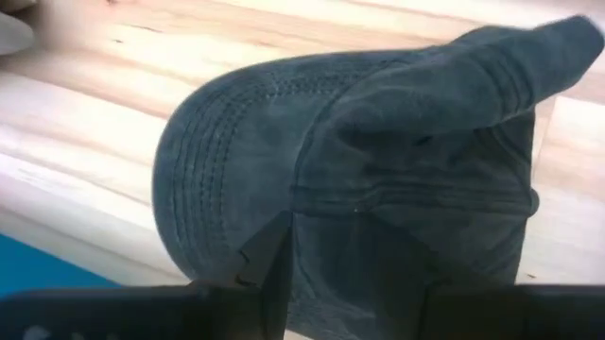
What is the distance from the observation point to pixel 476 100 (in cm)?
11.0

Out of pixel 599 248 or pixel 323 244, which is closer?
pixel 323 244

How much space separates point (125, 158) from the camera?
20.4 cm

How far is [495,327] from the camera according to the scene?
0.144 feet

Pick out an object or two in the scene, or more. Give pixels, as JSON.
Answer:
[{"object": "cloth", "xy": [352, 254]}]

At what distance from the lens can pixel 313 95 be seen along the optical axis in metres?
0.152

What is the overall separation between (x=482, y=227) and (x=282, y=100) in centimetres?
11.3

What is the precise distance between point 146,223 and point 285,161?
0.363ft

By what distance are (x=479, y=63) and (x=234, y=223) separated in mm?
129

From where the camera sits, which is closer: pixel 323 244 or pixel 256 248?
pixel 256 248

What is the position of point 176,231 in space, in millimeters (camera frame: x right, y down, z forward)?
(-67, 33, 164)

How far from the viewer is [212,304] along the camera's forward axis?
3.5 centimetres

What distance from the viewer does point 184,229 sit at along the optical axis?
0.533 ft

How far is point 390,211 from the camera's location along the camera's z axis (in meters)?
0.139

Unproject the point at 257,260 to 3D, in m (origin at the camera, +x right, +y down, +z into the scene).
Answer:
(-0.010, 0.020, 0.068)

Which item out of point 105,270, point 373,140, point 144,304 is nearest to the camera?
point 144,304

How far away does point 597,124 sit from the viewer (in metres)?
0.165

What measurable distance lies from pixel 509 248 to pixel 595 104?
3.87 inches
